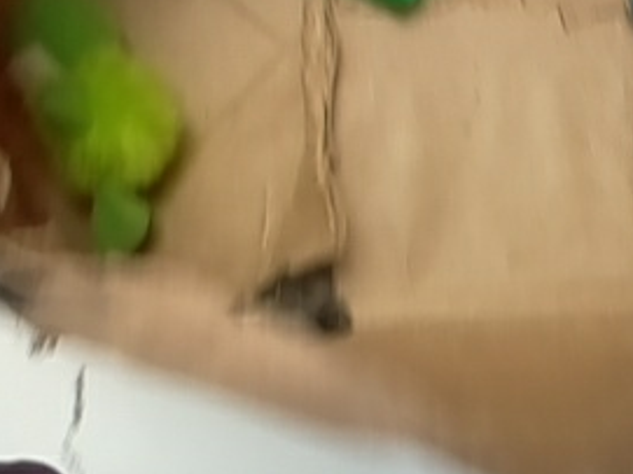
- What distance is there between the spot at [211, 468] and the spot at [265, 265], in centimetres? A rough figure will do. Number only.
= 7
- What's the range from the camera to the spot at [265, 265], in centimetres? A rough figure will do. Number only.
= 24
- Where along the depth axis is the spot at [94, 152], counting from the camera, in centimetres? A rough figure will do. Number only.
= 23
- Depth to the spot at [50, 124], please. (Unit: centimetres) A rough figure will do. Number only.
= 23
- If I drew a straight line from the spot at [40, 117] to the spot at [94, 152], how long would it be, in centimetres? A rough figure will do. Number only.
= 2
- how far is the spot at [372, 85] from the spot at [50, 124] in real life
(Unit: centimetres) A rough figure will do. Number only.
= 10
